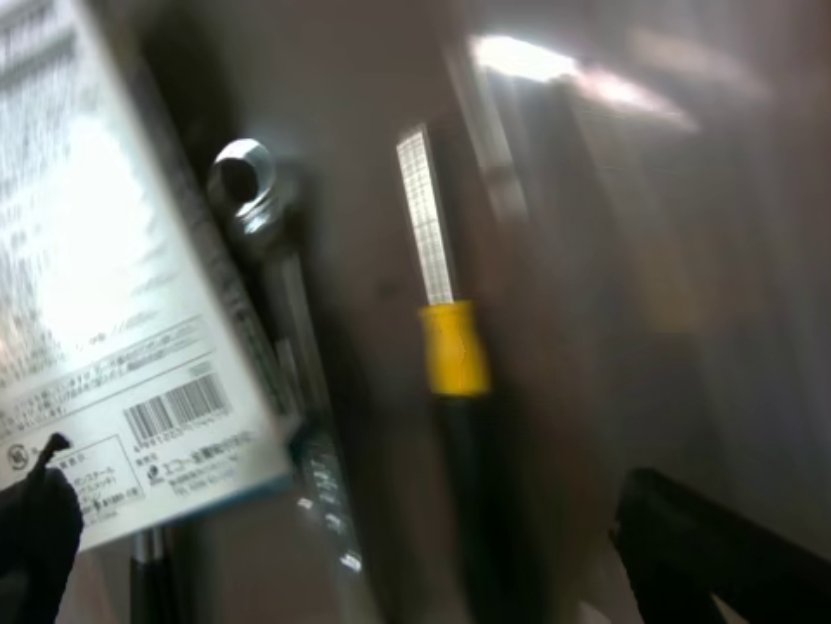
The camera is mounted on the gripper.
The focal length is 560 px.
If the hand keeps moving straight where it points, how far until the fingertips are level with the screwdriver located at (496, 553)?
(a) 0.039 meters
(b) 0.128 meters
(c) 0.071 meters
(a) 0.039 meters
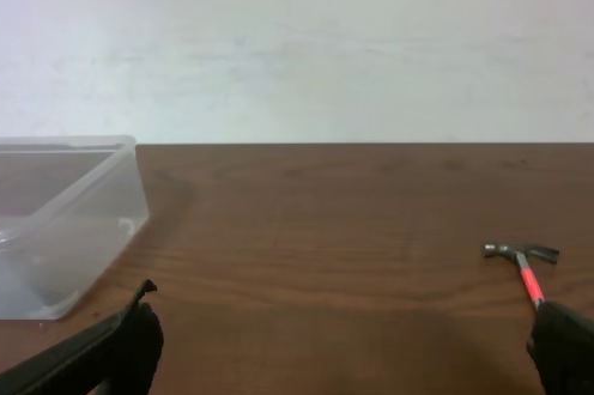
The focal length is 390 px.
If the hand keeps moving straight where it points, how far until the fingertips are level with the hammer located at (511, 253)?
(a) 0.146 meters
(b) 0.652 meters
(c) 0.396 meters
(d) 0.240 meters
(d) 0.240 meters
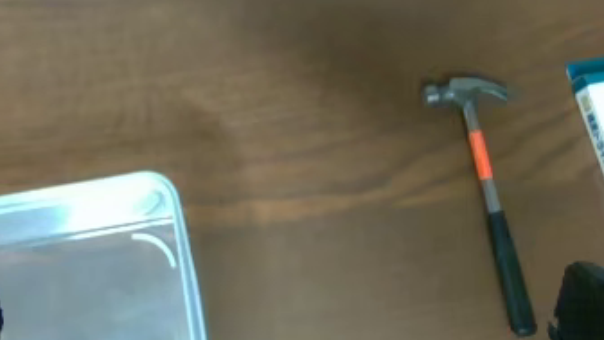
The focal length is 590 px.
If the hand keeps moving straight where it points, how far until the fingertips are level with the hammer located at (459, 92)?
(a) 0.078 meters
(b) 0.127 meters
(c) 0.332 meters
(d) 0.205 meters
(c) 0.332 meters
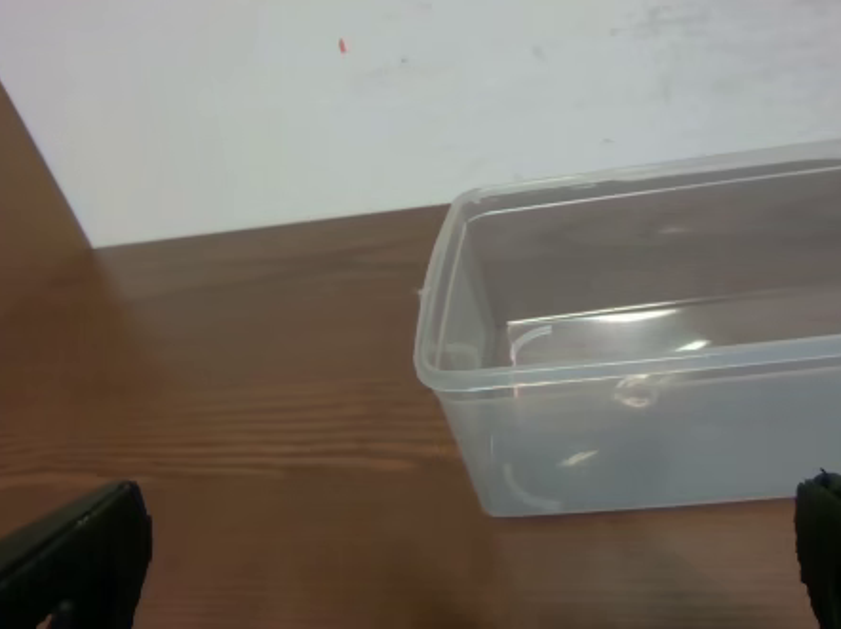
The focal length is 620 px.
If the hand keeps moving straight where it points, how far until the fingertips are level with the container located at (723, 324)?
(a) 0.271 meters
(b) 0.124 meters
(a) 0.271 meters
